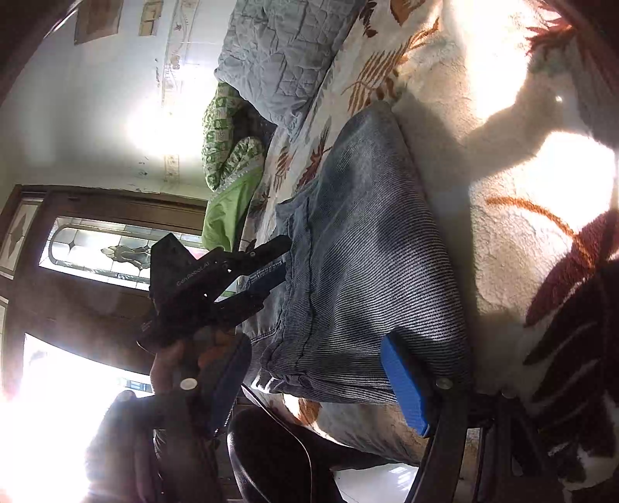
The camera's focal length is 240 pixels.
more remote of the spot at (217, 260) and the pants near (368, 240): The spot at (217, 260)
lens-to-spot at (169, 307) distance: 17.1 cm
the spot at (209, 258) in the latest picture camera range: 18.0 cm
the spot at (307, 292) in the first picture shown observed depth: 20.2 cm
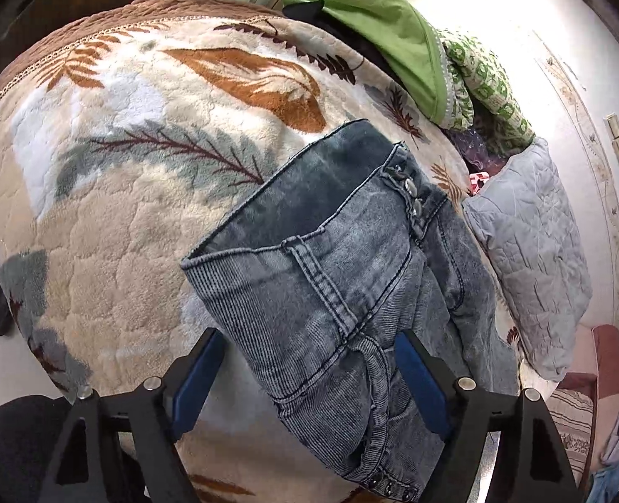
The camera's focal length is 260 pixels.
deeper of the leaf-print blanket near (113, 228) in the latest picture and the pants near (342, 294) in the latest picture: The pants
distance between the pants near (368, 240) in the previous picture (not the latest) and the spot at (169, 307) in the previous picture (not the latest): 16.4 cm
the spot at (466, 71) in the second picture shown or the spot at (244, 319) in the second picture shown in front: The spot at (244, 319) in the second picture shown
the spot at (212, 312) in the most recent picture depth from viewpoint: 8.7 cm
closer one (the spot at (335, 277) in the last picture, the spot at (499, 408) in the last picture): The spot at (499, 408) in the last picture
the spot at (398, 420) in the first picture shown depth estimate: 11.0 cm
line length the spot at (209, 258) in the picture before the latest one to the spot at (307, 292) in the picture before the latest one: 8.8 cm
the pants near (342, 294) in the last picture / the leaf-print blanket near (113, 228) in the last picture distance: 12.5 cm
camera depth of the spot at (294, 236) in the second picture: 14.2 cm
